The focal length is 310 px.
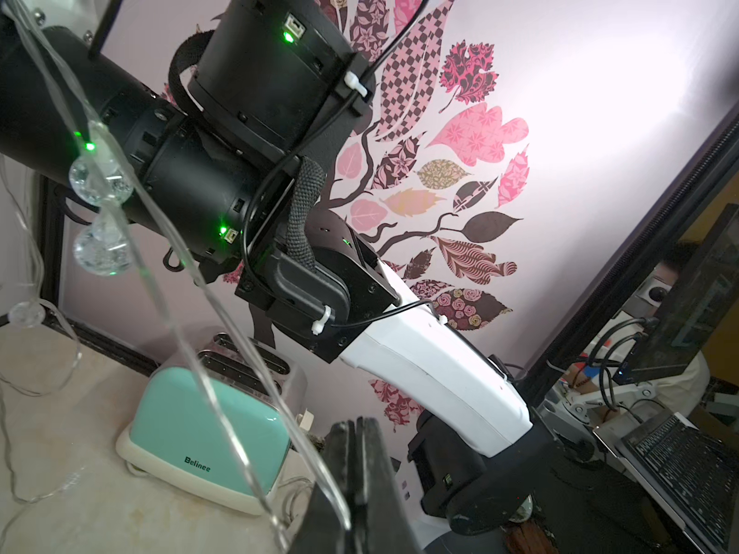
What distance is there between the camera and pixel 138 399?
23.36 inches

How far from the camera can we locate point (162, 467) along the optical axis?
0.493m

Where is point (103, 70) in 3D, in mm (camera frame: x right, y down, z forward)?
(-116, -84, 124)

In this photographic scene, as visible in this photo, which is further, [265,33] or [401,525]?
[265,33]

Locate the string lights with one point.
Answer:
(103, 248)

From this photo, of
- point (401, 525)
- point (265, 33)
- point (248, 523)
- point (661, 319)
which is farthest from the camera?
point (248, 523)

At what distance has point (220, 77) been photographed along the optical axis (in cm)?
13.4

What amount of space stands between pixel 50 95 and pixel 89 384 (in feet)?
2.207

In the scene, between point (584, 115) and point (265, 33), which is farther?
point (584, 115)

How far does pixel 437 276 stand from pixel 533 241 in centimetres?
17.7

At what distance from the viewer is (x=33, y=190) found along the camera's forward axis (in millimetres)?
579

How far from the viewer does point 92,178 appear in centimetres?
12.4

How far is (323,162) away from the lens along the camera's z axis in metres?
0.163

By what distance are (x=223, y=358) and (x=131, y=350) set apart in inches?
14.54

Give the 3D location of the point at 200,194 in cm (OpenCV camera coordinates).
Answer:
(-8.2, -3.8, 14.4)

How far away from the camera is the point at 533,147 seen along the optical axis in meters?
0.523

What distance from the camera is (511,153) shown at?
20.79 inches

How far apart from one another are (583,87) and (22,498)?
0.994 metres
